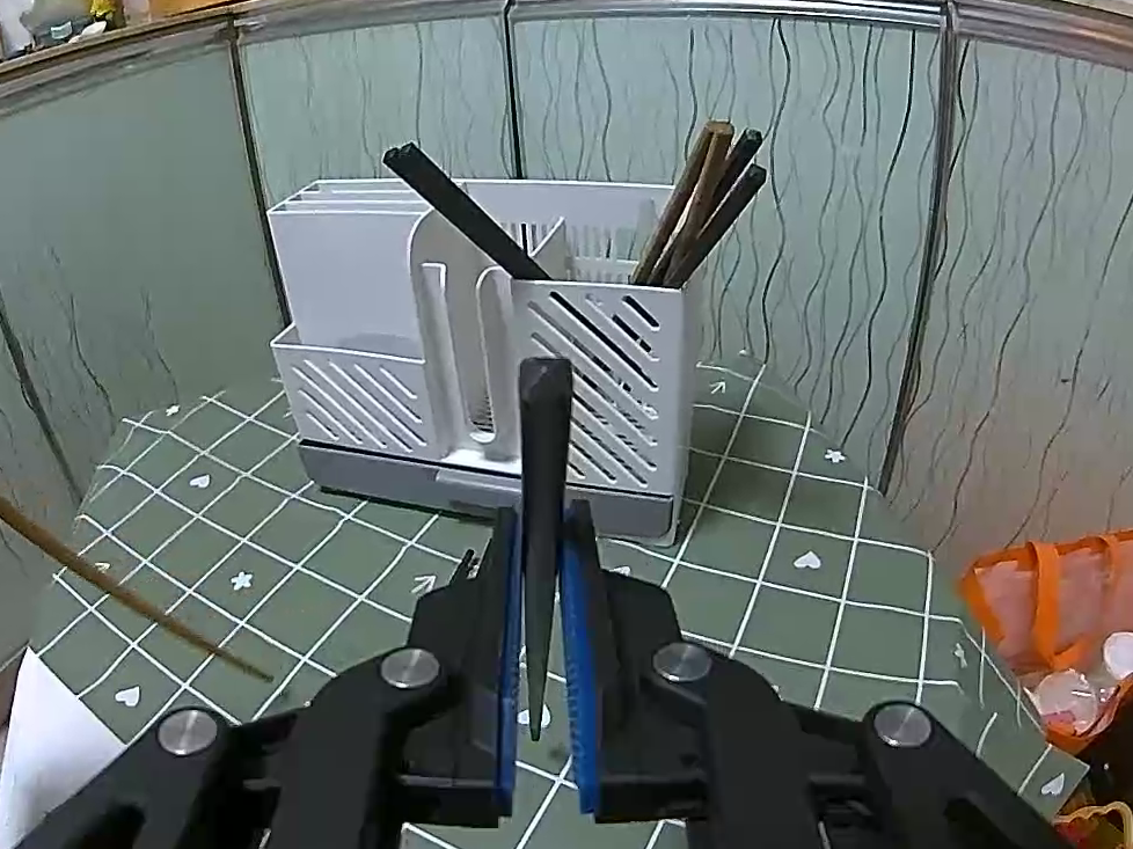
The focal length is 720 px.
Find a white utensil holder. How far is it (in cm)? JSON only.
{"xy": [408, 343], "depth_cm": 39.1}
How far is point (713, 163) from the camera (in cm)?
24.7
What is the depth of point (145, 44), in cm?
76.4
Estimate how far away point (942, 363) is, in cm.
63.2
